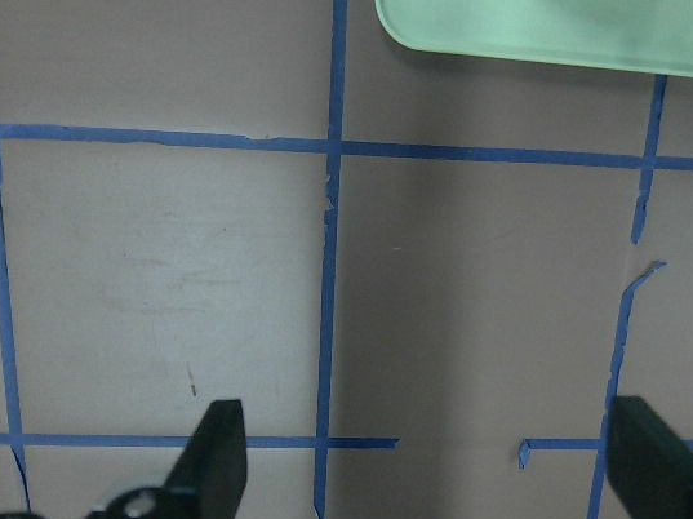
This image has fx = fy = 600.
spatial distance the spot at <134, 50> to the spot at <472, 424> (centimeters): 38
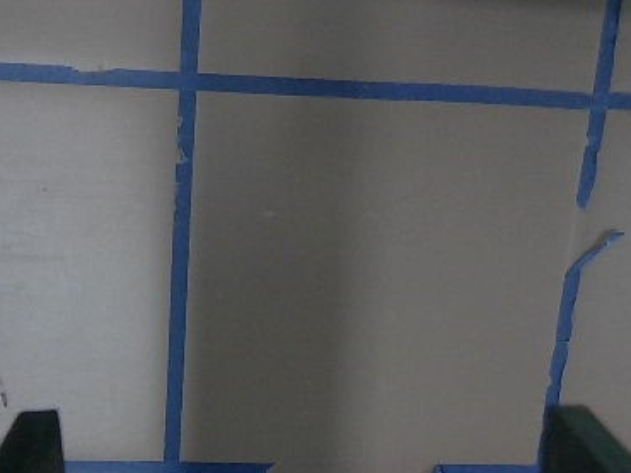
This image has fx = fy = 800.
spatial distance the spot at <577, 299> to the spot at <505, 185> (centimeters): 9
